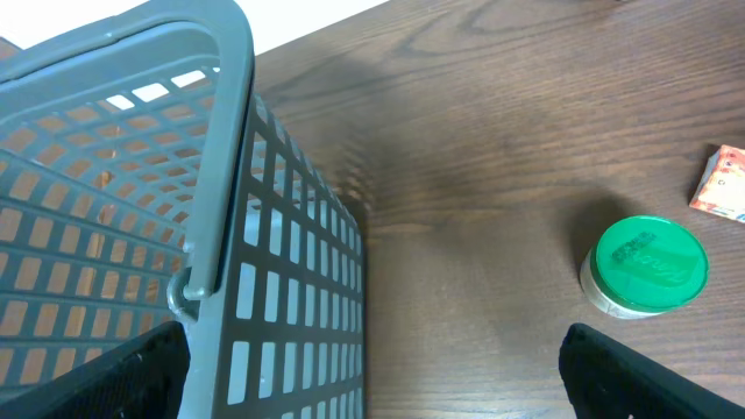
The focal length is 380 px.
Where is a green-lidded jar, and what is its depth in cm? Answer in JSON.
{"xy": [645, 267], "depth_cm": 25.5}
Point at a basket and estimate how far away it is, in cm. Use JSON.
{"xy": [177, 220], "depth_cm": 43.9}
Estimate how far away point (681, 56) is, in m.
0.375
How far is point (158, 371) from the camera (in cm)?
8.4
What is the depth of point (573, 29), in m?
0.425
